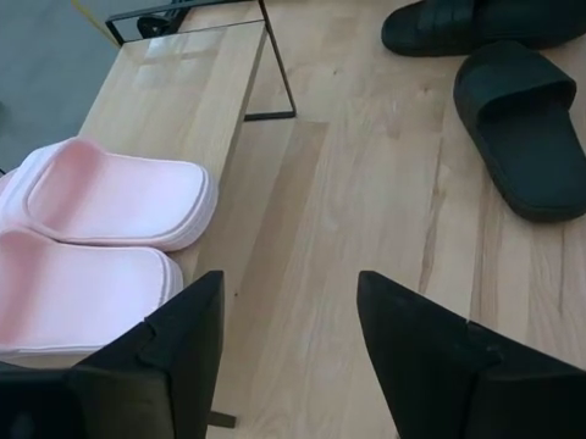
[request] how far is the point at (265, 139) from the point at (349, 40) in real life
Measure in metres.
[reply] Approximately 0.21 metres.
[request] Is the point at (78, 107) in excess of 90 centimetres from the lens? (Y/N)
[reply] Y
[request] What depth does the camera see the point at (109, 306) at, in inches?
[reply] Close to 11 inches.
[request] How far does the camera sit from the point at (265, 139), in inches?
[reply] Approximately 22 inches.
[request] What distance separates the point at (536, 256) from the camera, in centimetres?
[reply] 40 centimetres.
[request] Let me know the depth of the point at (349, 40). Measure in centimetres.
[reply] 61 centimetres.
